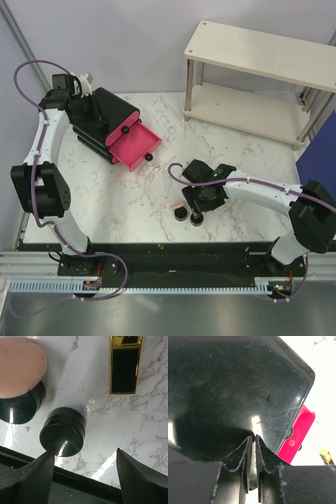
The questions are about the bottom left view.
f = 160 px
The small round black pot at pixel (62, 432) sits 29mm from the gripper's fingertips.
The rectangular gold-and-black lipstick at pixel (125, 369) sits 81mm from the gripper's fingertips.
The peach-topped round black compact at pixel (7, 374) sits 91mm from the gripper's fingertips.
